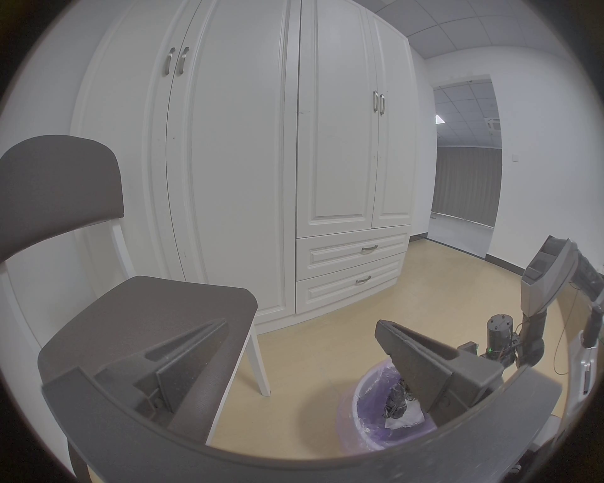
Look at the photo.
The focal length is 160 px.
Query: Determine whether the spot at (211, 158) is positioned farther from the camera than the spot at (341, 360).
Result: no
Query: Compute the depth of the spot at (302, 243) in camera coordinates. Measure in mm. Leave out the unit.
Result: 620
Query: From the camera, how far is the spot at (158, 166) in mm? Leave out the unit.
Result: 338
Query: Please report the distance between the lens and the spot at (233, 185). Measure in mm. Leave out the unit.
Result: 453
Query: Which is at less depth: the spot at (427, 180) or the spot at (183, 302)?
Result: spot at (183, 302)
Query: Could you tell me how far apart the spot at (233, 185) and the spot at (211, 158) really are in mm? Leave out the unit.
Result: 104
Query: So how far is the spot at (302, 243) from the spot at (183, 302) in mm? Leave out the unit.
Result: 444
